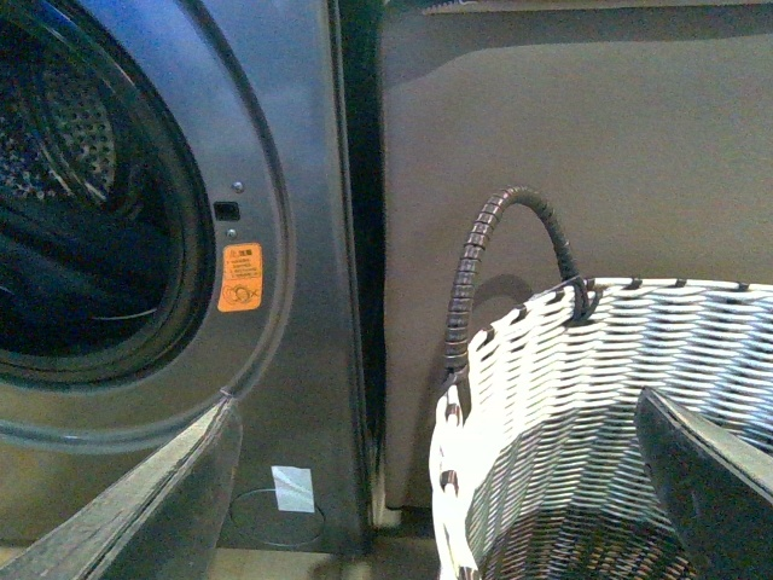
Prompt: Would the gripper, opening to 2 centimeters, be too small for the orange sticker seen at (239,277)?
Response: Yes.

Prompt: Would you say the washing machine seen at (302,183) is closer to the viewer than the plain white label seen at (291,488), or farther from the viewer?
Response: Closer.

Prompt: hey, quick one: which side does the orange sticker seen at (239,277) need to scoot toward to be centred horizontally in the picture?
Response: Right.

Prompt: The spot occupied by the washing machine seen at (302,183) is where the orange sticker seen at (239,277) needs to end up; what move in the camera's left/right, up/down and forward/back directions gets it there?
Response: Right: 5.7 centimeters, then up: 6.4 centimeters, then back: 4.4 centimeters.

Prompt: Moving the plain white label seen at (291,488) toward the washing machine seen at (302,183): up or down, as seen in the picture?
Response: Up.

